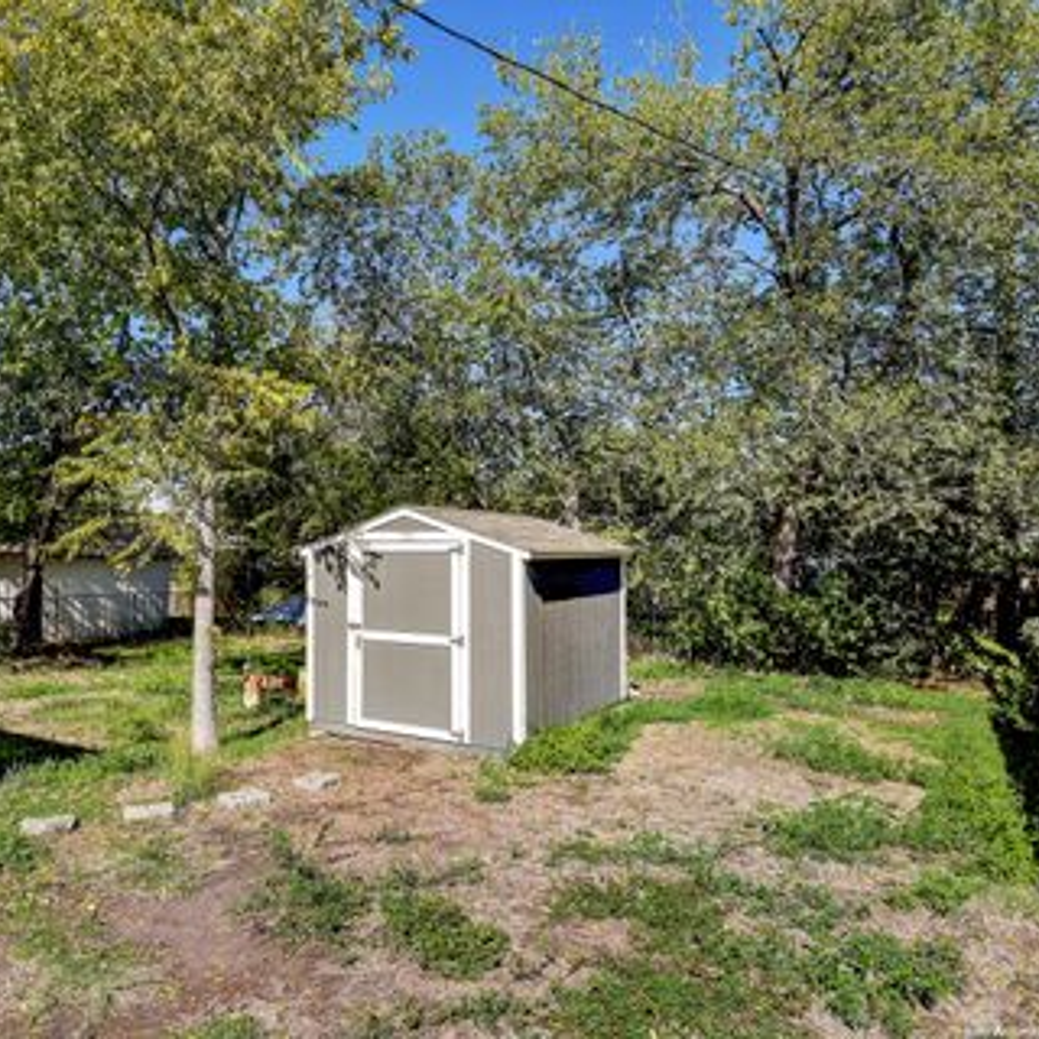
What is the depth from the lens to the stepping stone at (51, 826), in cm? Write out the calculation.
Edge pixels: (19, 828), (78, 823)
True size parallel to the image plane ≈ 38.8 cm
Size in pixels = √((78 − 19)² + (828 − 823)²) = 59 px
Focal length ≈ 860 px
Distance = focal length × true size / size in pixels = 860 × 38.8 / 59 = 565.6 cm
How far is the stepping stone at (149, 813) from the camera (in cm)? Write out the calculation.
Edge pixels: (121, 814), (176, 809)
True size parallel to the image plane ≈ 38.0 cm
Size in pixels = √((176 − 121)² + (814 − 809)²) = 55 px
Distance = focal length × true size / size in pixels = 860 × 38.0 / 55 = 594.2 cm
